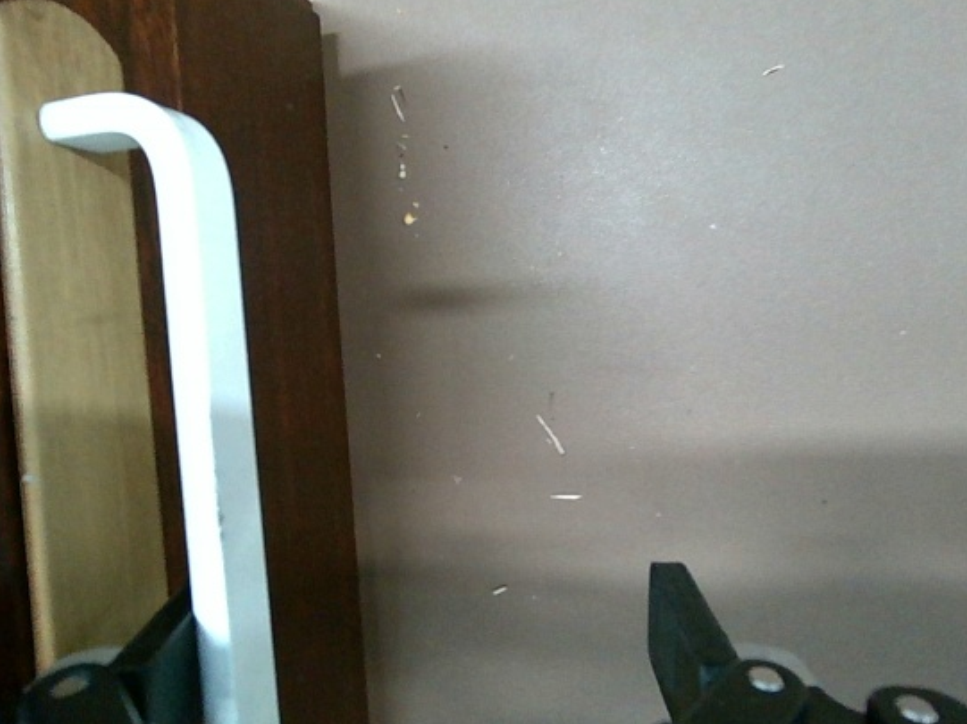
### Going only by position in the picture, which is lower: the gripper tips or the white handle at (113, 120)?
The gripper tips.

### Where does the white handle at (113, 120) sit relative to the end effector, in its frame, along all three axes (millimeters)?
64 millimetres to the left, 103 millimetres up and 20 millimetres back.

